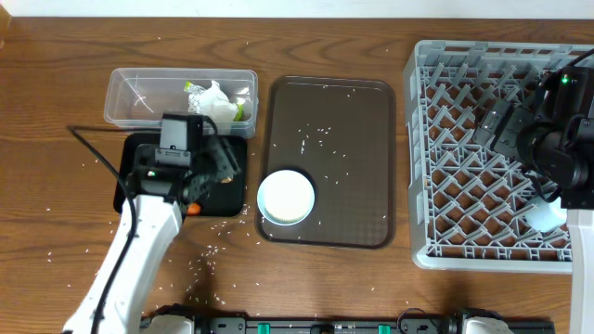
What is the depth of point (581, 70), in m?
0.440
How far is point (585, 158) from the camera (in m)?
0.402
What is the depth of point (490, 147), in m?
0.568
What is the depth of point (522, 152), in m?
0.541
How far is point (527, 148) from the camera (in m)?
0.523
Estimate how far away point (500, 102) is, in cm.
57.1
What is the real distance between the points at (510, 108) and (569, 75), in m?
0.111
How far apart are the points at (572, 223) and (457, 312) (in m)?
0.350
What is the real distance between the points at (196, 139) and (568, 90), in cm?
47.1
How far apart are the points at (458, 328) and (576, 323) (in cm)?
30.8
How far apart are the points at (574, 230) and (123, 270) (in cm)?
46.4
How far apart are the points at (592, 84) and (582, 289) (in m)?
0.202
